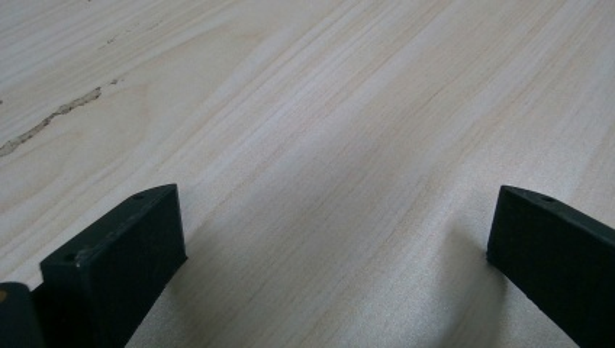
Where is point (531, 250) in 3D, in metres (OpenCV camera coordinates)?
(0.051, 0.017, 0.071)

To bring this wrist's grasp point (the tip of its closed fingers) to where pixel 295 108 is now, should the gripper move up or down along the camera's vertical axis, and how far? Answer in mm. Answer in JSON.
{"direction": "up", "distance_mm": 33}

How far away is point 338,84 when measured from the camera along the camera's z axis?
0.129 meters

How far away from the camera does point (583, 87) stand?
0.129 metres

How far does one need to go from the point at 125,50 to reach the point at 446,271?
0.155 meters

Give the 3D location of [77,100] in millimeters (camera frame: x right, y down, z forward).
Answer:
(-92, -29, 125)

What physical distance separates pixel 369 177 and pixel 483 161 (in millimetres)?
43

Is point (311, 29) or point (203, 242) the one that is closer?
point (203, 242)

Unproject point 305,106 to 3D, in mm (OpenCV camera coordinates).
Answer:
(-1, -27, 124)

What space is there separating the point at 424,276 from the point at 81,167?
0.122 metres

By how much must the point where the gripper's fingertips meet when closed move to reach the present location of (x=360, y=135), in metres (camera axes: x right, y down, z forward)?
(0.010, -0.022, 0.005)

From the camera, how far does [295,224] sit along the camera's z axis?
103 millimetres

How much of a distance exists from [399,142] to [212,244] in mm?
75

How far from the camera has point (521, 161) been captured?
0.113 m

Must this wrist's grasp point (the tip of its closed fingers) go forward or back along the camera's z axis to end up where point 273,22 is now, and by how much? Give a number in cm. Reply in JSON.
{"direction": "forward", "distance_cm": 3.3}

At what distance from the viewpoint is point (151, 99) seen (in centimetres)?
12.5

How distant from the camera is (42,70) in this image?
13.2 cm

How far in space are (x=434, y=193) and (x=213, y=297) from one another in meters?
0.078

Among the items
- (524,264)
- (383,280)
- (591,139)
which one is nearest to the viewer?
(524,264)

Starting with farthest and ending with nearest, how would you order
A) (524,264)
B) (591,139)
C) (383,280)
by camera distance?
(591,139)
(383,280)
(524,264)

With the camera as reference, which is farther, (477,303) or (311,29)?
(311,29)

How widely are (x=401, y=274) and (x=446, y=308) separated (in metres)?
0.015

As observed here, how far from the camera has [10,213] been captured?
103 mm

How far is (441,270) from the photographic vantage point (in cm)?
9.6

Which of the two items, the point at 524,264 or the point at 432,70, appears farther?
the point at 432,70

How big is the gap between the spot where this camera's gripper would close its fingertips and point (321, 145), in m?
0.019

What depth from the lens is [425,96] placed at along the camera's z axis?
127 mm
